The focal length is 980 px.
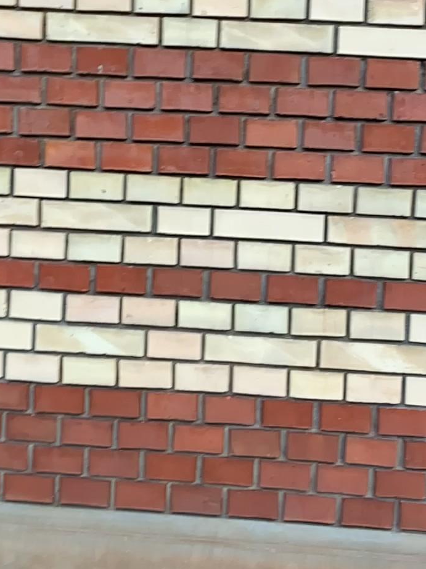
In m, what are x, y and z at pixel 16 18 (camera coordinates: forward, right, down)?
(2.18, -0.44, -0.59)

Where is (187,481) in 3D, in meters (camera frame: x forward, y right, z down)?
(2.31, -0.06, 0.44)

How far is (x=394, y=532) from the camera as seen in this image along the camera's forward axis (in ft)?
7.45

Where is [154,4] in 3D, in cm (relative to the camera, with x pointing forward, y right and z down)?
(213, -13, -61)

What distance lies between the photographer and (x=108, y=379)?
229 centimetres

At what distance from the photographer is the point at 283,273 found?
86.2 inches

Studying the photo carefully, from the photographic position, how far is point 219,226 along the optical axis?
2192mm

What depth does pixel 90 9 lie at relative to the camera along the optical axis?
2148mm

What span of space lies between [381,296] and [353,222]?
17cm

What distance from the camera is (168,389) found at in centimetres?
227

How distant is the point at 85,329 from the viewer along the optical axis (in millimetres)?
2278

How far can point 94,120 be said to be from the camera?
219 centimetres

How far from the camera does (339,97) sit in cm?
211
